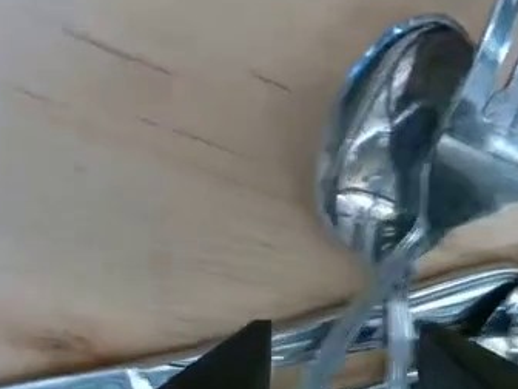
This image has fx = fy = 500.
To center the spoon at x=381, y=179 on the tool axis, the gripper moves 1 centimeter to the right and 3 centimeters up.
Depth-wise, along the approach, the spoon at x=381, y=179 lies in front of the fingers by 2 centimeters.
